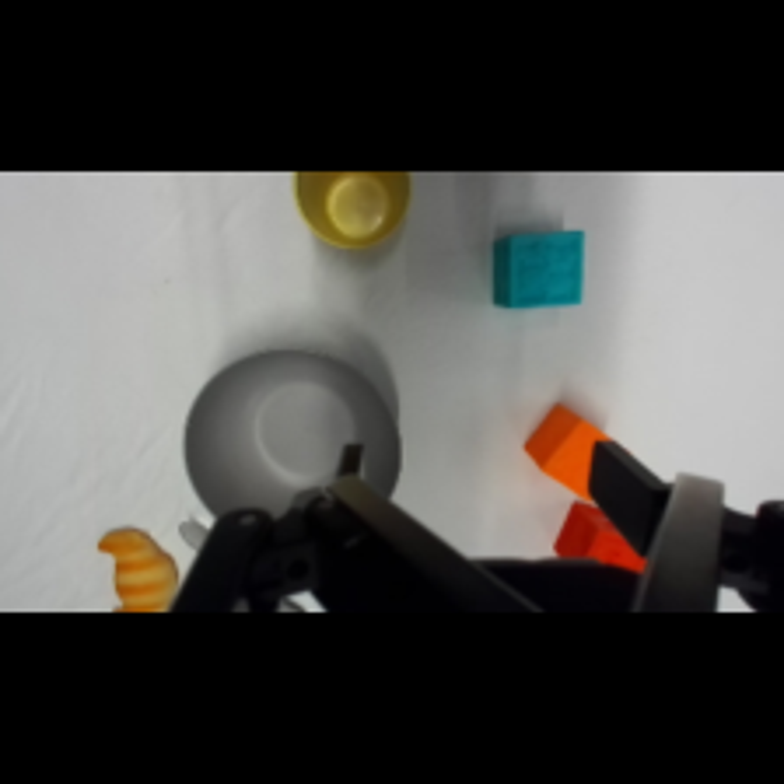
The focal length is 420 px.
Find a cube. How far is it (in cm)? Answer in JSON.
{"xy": [537, 267], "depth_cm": 32.3}
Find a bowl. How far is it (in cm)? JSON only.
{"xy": [292, 435], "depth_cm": 39.9}
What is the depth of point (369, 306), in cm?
37.6
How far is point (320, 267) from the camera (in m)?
0.368
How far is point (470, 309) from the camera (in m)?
0.379
